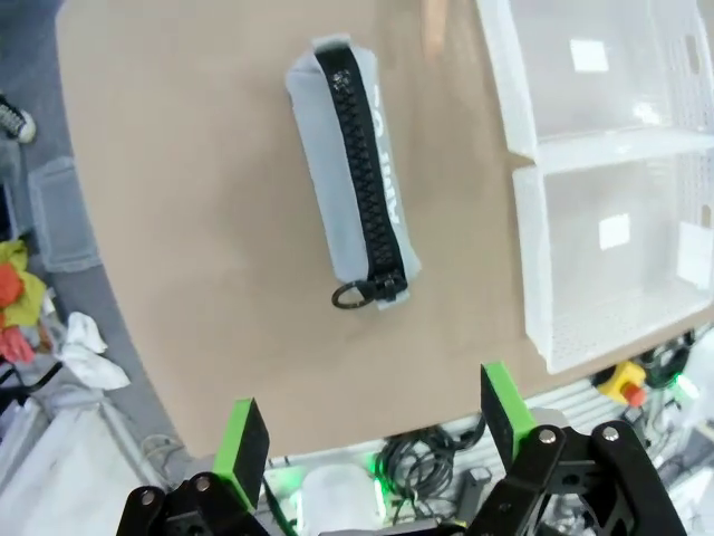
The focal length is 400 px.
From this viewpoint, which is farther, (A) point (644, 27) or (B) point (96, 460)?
(B) point (96, 460)

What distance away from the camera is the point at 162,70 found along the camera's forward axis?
12.59 inches

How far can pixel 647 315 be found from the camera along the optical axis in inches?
16.33

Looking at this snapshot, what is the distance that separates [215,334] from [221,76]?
0.26 meters

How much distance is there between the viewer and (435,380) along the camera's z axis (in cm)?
46.1

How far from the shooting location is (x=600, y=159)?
32.1 cm

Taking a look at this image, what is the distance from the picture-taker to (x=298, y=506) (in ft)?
2.01

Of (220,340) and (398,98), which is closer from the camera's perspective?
(398,98)

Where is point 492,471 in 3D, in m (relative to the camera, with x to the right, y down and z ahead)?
(0.264, 0.390, 0.708)

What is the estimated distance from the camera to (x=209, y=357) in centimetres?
42.1

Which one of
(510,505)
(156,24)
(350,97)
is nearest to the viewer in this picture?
(510,505)

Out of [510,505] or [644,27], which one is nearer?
[510,505]

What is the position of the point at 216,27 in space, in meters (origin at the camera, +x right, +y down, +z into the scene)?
(-0.133, -0.231, 0.313)

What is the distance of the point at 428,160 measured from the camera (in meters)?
0.38

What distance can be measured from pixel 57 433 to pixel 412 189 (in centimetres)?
163.3

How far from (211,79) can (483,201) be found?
0.29 m

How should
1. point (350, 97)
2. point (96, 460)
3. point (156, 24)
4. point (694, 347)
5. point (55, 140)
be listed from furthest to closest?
1. point (96, 460)
2. point (55, 140)
3. point (694, 347)
4. point (156, 24)
5. point (350, 97)

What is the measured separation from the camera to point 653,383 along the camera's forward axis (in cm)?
65.2

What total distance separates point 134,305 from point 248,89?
9.96 inches

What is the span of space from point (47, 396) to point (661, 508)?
1.97 m

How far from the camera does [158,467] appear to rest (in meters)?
1.51

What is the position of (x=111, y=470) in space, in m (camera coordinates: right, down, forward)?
(-1.004, 0.792, 1.285)

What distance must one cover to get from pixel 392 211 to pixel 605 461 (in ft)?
0.80
